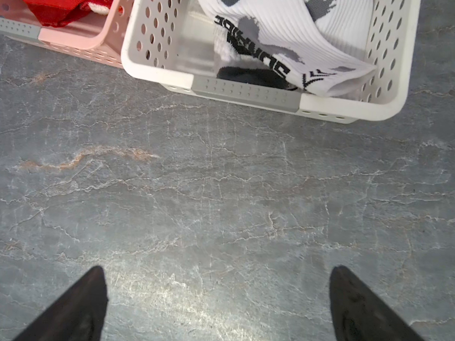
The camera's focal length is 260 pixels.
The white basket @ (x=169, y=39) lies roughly 0.236 m from the fingertips.
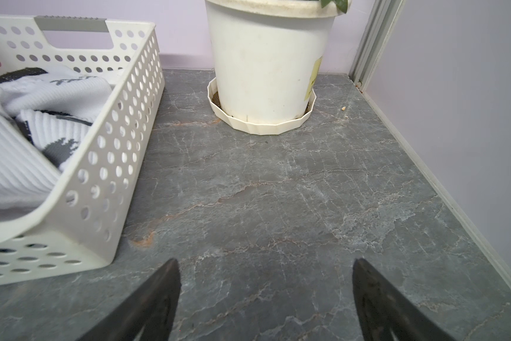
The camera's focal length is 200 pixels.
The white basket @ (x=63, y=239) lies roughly 0.120 m from the fingertips.
